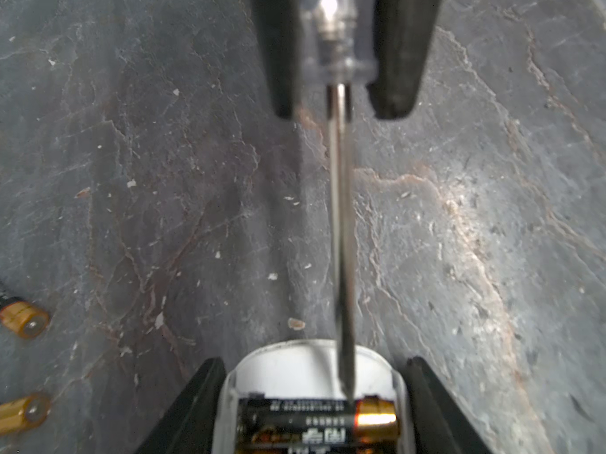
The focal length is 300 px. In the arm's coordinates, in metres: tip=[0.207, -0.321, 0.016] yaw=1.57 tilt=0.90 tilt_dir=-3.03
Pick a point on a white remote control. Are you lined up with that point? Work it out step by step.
White remote control: pixel (287, 371)
Spot straight below the gripper: (311, 380)
Offset right in the image ≈ -0.006 m
Offset up in the image ≈ 0.003 m
Image right, in the arm's axes = (cos(yaw), sin(yaw)) = (cos(1.57), sin(1.57)) = (0.001, 1.000)
Image up, in the arm's axes = (-sin(yaw), cos(yaw)) = (-1.000, 0.001)
Move = offset right × image right + offset up × image up = -0.006 × (0.001, 1.000) + 0.003 × (-1.000, 0.001) = (-0.003, -0.006) m
Target = tip + move = (0.207, -0.321) + (-0.003, -0.006) = (0.204, -0.327) m
Distance to move = √((-0.003)² + (-0.006)²) = 0.007 m
Lined up (within 0.02 m)? 0.007 < 0.02, so yes
